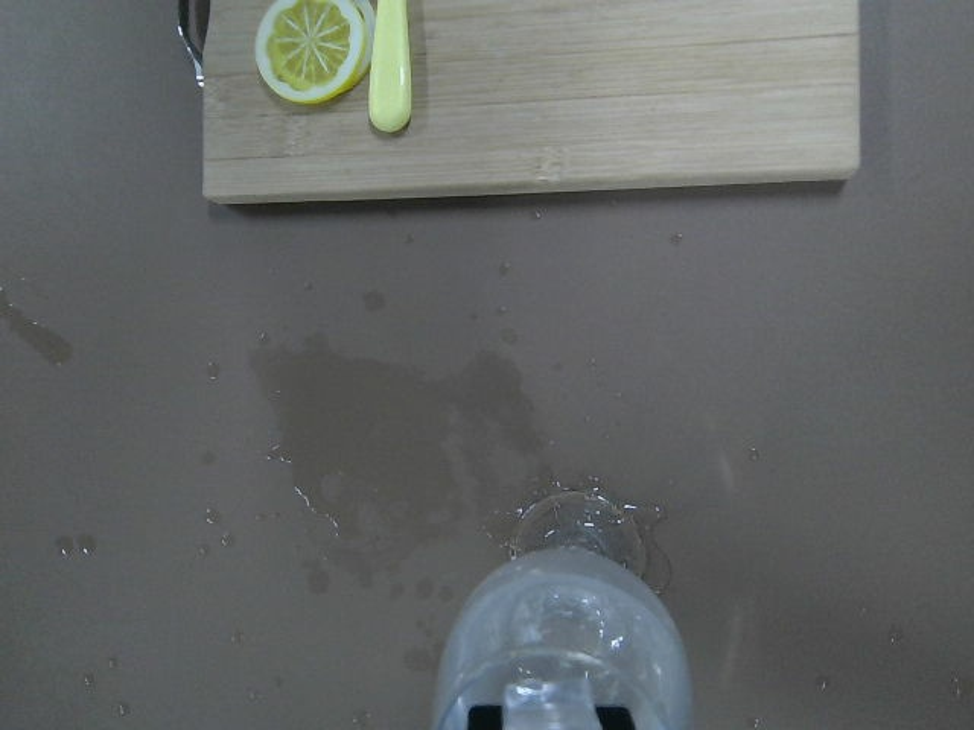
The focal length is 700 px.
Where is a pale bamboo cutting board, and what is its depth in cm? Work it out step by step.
Pixel: (542, 95)
Edge pixels: (204, 101), (857, 101)
Apparent size = 857 - 204 = 653 px
Real size: about 32.8 cm
Distance from the camera = focal length * real size / apparent size = 700 * 32.8 / 653 = 35.2 cm
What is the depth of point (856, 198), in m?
0.34
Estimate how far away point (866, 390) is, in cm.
34.0
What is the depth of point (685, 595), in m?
0.35
